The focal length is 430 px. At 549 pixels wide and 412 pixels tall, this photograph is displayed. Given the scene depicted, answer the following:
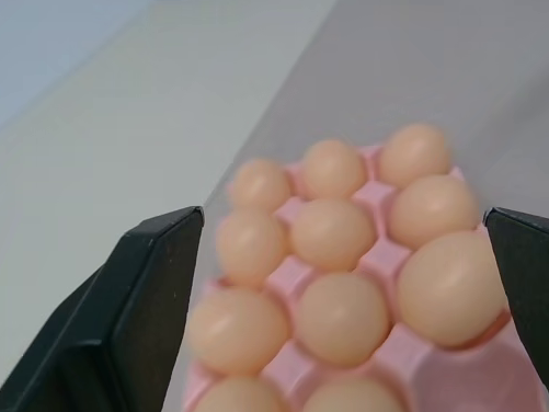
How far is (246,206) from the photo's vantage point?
0.786 ft

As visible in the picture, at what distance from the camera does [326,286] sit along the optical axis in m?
0.17

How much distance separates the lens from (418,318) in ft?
0.51

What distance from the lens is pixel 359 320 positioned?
16.1 centimetres

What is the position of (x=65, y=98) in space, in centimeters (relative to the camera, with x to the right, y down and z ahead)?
(-26.9, -13.9, 57.1)

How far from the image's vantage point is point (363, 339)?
0.16m

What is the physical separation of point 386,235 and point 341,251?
0.085 feet

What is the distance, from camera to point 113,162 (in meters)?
0.40

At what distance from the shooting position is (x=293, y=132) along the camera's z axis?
34.4 centimetres

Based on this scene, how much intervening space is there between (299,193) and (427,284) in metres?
0.10

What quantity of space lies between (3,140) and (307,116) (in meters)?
0.39

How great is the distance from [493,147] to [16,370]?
268 mm

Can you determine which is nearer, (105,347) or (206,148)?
(105,347)

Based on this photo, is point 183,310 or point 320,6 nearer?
point 183,310

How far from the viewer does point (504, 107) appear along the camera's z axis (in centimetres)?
28.0

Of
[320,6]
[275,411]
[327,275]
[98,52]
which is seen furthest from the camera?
[98,52]

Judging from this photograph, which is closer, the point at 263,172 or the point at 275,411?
the point at 275,411

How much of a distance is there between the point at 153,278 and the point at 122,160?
35.2 centimetres

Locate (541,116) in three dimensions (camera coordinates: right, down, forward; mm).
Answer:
(171, -57, 263)

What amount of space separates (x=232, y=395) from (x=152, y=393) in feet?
0.29

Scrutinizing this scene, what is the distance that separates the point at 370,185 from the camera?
22.8 centimetres

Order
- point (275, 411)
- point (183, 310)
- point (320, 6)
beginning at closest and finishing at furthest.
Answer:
1. point (183, 310)
2. point (275, 411)
3. point (320, 6)

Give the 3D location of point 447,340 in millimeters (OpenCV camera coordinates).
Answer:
(63, 49, 153)
